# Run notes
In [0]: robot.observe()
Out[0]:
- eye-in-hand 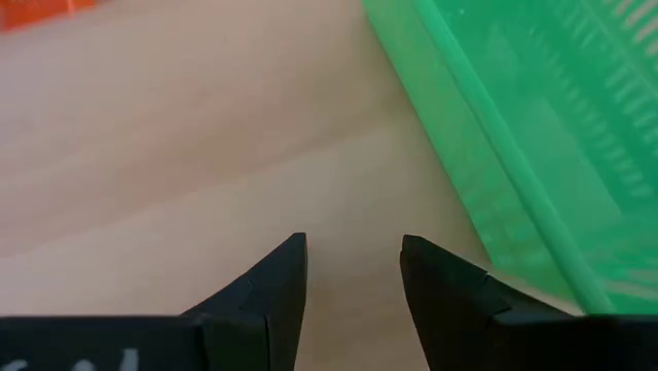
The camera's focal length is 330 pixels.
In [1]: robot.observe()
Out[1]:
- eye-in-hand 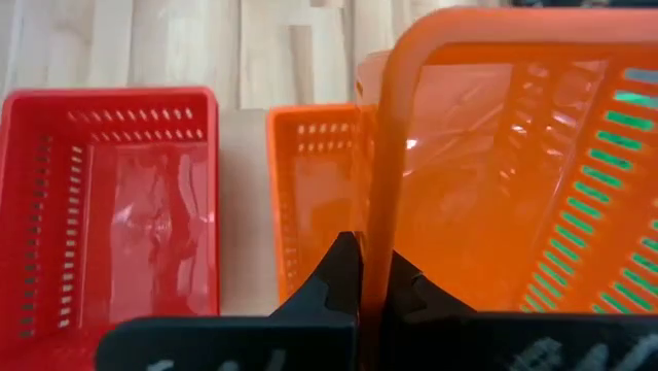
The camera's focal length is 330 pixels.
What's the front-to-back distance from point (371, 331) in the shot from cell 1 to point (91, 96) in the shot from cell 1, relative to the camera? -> 4.7 in
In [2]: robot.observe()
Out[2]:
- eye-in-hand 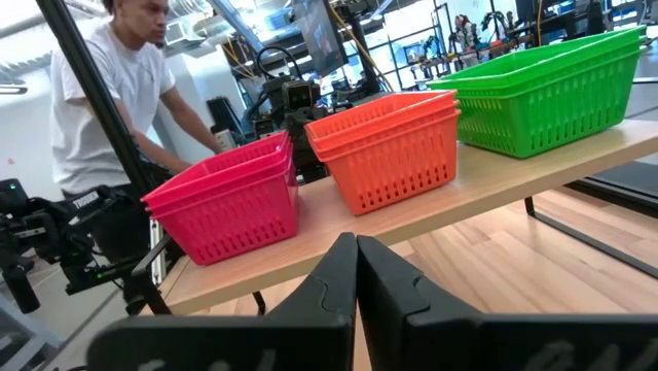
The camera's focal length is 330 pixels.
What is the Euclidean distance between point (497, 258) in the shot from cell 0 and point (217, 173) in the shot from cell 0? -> 4.4 in
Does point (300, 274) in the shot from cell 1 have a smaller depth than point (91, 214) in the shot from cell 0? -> no
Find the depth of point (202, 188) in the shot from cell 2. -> 10.2 in
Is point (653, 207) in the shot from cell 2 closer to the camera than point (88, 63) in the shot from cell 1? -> no
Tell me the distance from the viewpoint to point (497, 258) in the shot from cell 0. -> 4.7 in
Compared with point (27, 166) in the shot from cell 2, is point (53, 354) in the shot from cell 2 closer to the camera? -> yes
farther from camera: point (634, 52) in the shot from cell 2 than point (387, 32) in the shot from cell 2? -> no
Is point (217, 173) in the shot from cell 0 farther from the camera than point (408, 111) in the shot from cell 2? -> no
